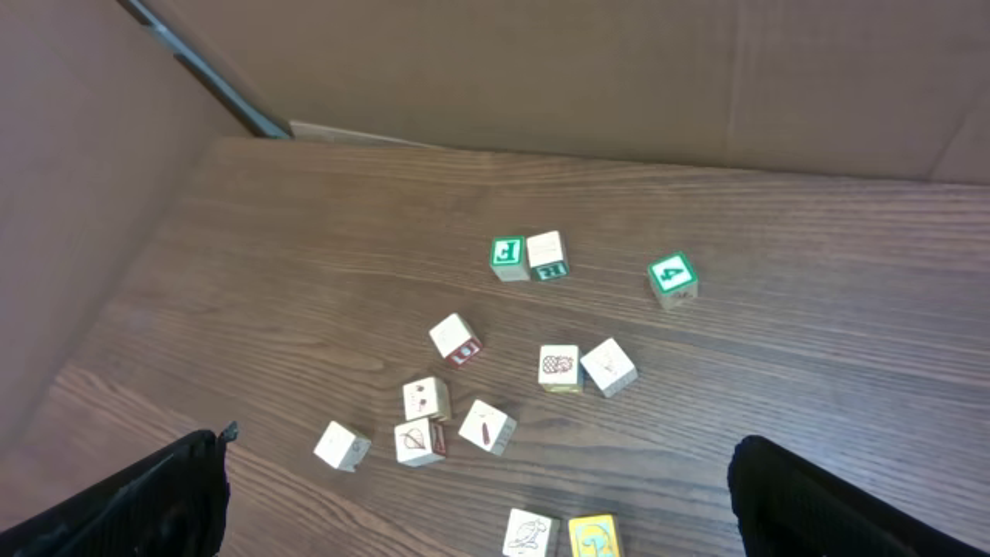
(1) Does the pale cube @ (486,427) stretch wider than 0.08 metres?
Solution: No
(2) When you look at this photo, can you tell me which of the two, the yellow cube @ (593,533) or the pale cube @ (486,427), is positioned farther away from the camera that took it?
Solution: The pale cube
(3) Checking: how far is the turtle drawing @ (531,528) from my camera right now?
Solution: 0.343 metres
